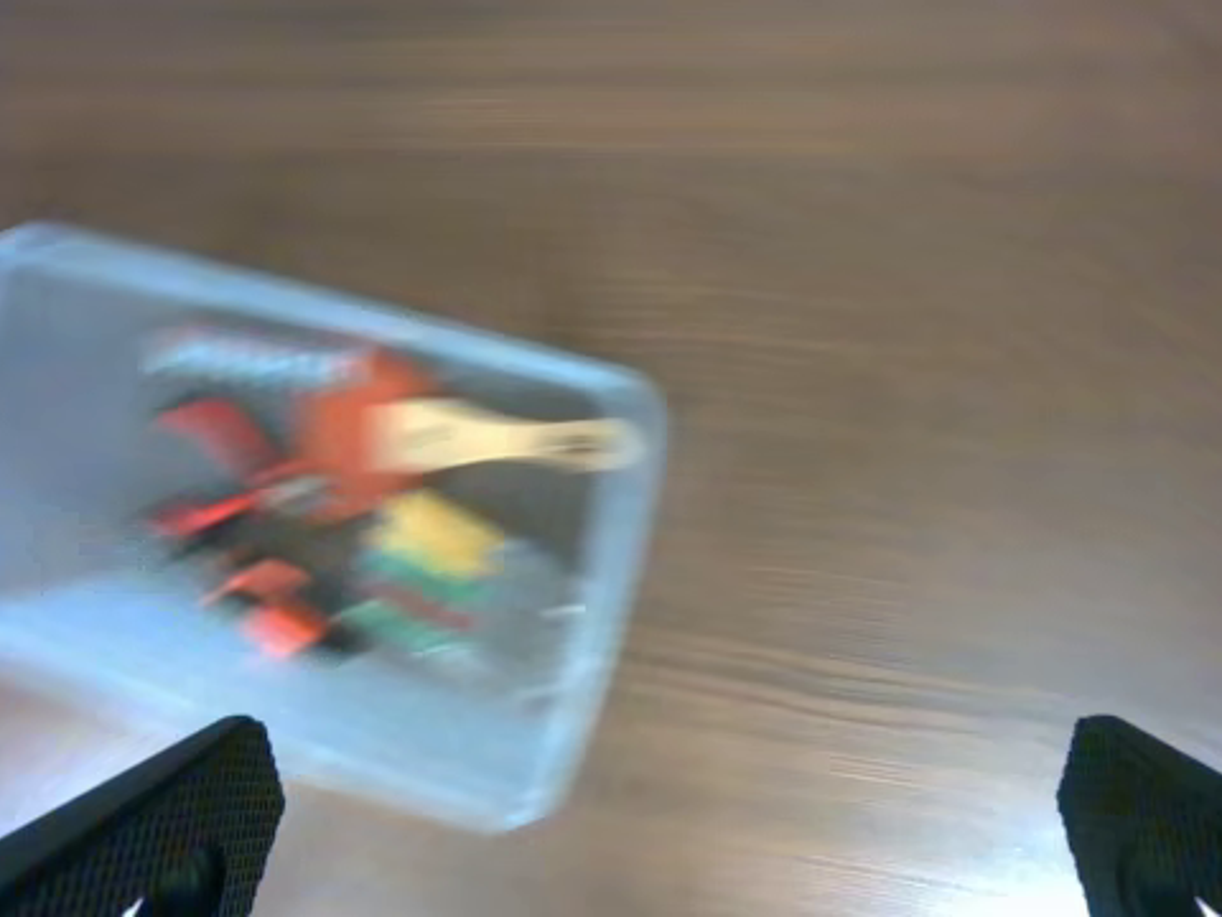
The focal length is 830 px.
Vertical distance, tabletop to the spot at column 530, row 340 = 0.0 cm.
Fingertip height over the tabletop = 30.8 cm.
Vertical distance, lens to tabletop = 40.2 cm.
